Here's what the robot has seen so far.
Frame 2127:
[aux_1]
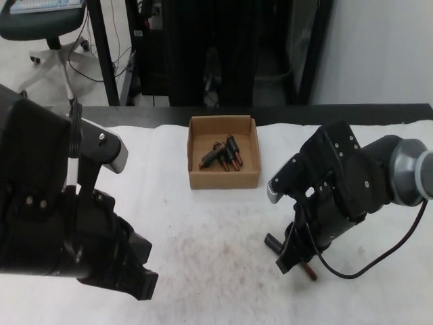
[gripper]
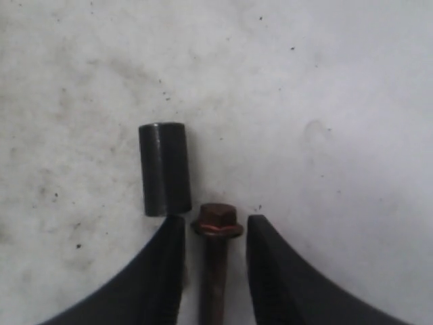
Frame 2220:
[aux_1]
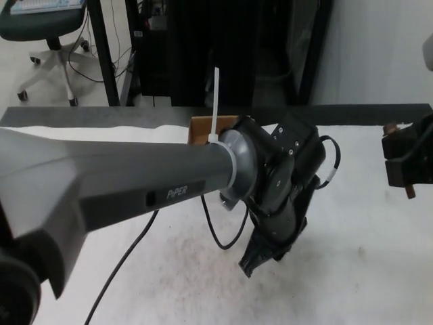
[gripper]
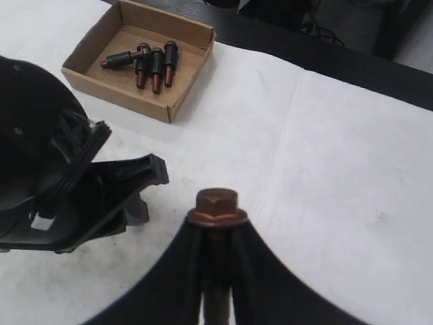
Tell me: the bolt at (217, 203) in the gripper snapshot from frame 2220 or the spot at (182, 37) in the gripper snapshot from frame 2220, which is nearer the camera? bolt at (217, 203) in the gripper snapshot from frame 2220
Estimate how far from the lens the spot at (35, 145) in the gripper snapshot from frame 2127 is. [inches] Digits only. 5.2
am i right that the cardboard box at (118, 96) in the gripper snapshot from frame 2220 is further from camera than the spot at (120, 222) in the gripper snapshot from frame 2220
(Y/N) Y
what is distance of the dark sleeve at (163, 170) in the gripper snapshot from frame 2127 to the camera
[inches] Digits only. 4.7
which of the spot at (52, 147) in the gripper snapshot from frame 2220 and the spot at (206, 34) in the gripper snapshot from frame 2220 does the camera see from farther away spot at (206, 34) in the gripper snapshot from frame 2220
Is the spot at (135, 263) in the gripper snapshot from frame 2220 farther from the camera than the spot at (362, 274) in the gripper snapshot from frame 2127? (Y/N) Y
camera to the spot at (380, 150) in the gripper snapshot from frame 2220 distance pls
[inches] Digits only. 17.5
